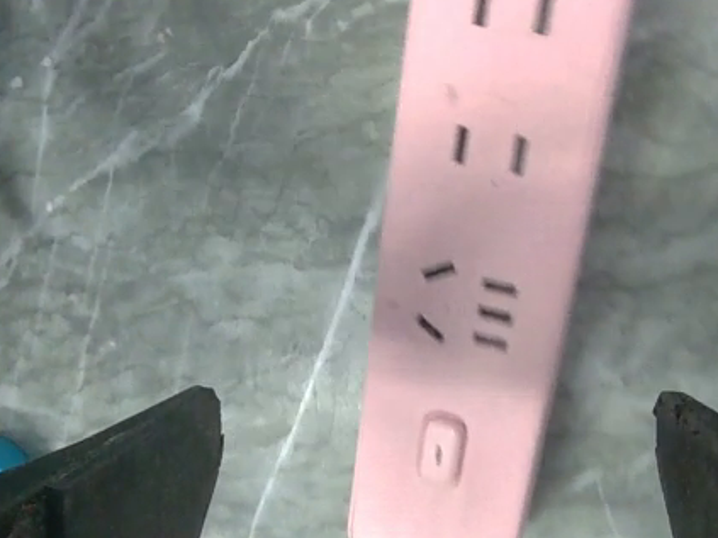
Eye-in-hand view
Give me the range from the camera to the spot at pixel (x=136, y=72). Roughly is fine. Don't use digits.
Twenty-two centimetres.
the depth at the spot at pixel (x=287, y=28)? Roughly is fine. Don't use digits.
Twenty centimetres.
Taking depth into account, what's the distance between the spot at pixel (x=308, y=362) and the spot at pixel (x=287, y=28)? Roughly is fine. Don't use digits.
Nine centimetres.
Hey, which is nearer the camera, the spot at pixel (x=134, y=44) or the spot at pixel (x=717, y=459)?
The spot at pixel (x=717, y=459).
